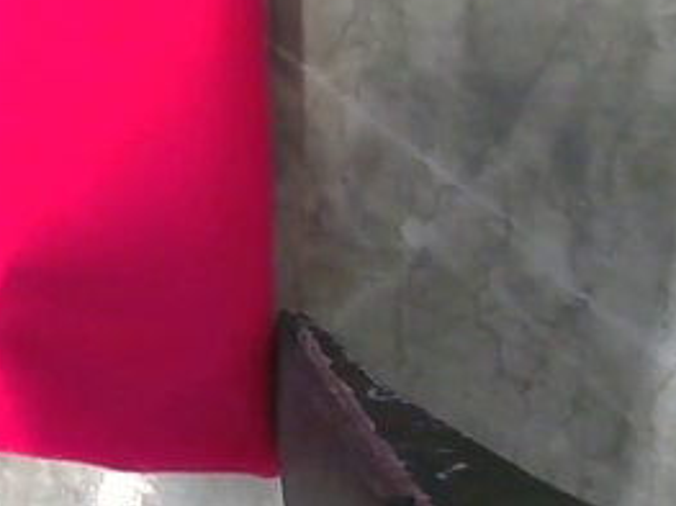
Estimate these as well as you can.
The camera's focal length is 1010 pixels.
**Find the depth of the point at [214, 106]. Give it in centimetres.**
I'd say 15.0 centimetres.

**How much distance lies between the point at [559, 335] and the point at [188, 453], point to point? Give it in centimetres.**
Somewhere around 5.9 centimetres.

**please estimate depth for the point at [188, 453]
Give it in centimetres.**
The point at [188, 453] sits about 15.9 centimetres away.

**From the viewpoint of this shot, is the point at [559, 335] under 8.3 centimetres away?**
Nope

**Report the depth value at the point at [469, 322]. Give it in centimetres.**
Depth: 14.6 centimetres.

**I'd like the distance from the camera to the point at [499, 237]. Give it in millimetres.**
It's 143 millimetres away.

